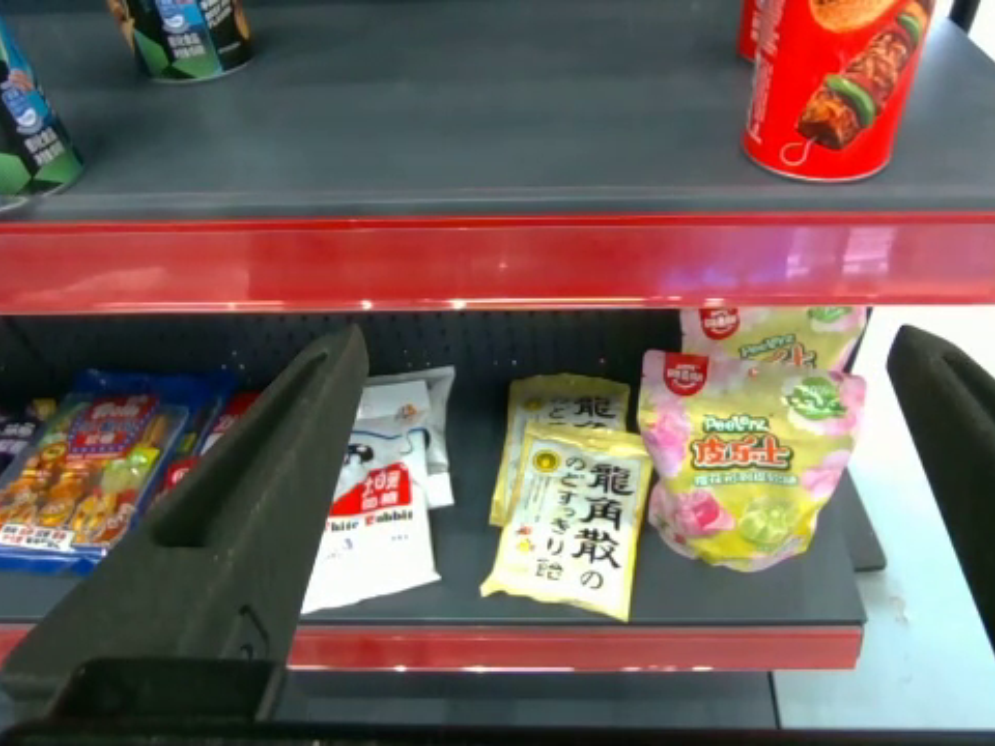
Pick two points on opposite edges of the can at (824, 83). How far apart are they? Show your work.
Physical span ≈ 6.1 cm
Opposite edges: (754, 72), (906, 96)
Apparent span = √((906 − 754)² + (96 − 72)²) = 154 px
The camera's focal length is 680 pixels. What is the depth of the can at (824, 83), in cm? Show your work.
Depth = focal length × physical span ÷ apparent span = 680 × 6.1 ÷ 154 = 26.9 cm
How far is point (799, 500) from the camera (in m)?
0.599
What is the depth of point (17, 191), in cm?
29.4
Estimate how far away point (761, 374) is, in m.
0.566
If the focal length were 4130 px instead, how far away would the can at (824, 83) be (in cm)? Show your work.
Depth = focal length × physical span ÷ apparent span = 4130 × 6.1 ÷ 154 = 163.6 cm
